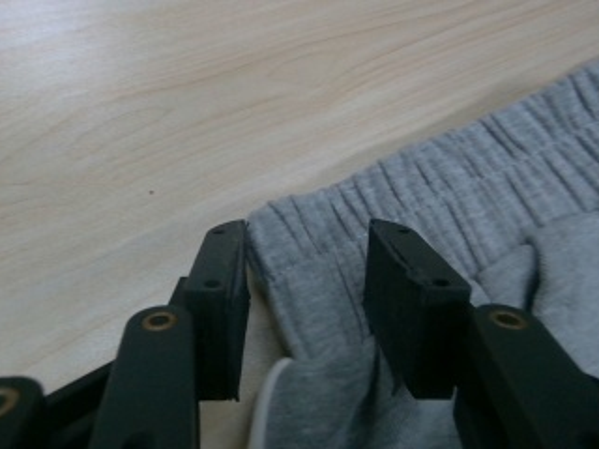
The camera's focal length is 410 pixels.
> How much further from the camera does the spot at (467, 42) appear to be than the spot at (214, 418)?
77 millimetres
> Now find how far the shorts located at (478, 225) is from the spot at (203, 210).
84 millimetres
> Report the depth value at the shorts located at (478, 225).
124 millimetres
> Camera-wise, the spot at (330, 311) or the spot at (453, 171), which is closer?
the spot at (330, 311)
> what depth is the spot at (598, 304) at
114 millimetres
> Range to the spot at (203, 210)?
127 millimetres
> Estimate how far from the lens the spot at (10, 320) is.
104 millimetres
